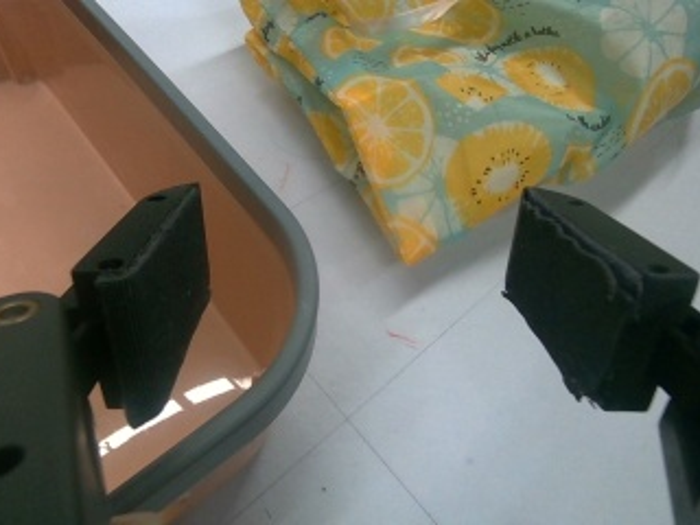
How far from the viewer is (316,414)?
0.584 ft

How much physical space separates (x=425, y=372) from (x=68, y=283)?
0.150 m

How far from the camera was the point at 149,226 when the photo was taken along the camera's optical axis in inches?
3.38

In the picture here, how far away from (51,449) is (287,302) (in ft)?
0.229

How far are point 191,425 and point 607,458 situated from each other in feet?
0.514

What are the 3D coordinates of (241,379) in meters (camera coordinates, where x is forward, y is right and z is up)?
(0.179, -0.041, -0.045)

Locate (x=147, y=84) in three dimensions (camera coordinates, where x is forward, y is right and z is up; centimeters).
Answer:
(14.0, -6.1, 5.4)

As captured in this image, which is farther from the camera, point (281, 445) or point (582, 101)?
point (582, 101)

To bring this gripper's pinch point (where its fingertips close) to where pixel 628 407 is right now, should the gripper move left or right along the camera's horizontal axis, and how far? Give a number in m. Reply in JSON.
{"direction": "right", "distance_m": 0.049}

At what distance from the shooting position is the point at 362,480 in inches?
6.58

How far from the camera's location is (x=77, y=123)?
235 mm

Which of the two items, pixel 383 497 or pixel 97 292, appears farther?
pixel 383 497

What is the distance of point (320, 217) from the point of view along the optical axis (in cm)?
23.0

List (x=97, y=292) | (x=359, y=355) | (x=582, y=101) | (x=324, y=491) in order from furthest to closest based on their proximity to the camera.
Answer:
(x=582, y=101)
(x=359, y=355)
(x=324, y=491)
(x=97, y=292)

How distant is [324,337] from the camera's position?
196mm

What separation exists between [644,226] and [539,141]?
9.2 centimetres

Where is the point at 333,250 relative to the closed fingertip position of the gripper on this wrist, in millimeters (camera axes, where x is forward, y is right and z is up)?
(113, -8, 1)

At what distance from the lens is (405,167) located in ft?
0.663

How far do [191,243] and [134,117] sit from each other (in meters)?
0.090

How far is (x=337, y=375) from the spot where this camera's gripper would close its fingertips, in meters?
0.094

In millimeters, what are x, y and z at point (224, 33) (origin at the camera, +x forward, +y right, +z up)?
(301, -81, 147)

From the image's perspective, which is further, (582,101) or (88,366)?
(582,101)

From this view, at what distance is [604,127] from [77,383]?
9.44 inches

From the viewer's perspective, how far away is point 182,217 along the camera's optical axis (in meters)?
0.093

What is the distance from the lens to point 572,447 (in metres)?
0.185

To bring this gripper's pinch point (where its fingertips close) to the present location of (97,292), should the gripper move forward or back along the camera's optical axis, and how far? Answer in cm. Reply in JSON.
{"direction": "back", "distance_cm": 3.5}

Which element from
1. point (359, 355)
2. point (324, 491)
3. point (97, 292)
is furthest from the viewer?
point (359, 355)
